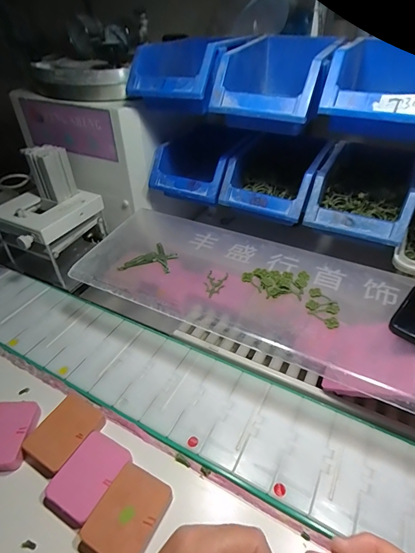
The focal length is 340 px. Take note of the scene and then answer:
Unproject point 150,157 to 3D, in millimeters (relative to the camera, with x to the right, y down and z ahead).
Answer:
(-92, -193, 549)

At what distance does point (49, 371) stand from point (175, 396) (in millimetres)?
168

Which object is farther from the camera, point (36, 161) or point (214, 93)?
point (36, 161)

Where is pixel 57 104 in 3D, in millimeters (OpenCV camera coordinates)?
(-237, -271, 536)

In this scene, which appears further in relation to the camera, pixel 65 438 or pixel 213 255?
pixel 213 255

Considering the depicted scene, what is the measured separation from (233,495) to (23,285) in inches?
17.45

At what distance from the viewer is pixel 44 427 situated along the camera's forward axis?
36.4 centimetres

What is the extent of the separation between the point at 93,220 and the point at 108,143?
12.9 cm

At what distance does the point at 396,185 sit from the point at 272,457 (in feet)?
1.237

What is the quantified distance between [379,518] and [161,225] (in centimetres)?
45.4

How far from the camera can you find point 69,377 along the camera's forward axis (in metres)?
0.424

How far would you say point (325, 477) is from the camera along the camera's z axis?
33.0 centimetres

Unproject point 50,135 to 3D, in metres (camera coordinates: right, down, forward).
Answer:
(-0.269, -0.243, 0.582)

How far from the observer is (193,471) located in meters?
0.345

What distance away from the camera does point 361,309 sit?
1.237 feet

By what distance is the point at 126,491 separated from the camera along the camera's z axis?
1.036 feet

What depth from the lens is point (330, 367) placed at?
32.4 centimetres

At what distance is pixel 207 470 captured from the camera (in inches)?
13.52

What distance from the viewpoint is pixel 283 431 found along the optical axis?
0.365 meters

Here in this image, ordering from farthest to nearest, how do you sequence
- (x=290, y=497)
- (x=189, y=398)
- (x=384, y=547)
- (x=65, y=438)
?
(x=189, y=398) → (x=65, y=438) → (x=290, y=497) → (x=384, y=547)

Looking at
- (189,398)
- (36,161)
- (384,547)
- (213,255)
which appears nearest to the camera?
(384,547)

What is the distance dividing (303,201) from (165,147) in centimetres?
24.3

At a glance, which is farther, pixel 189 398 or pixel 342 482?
pixel 189 398
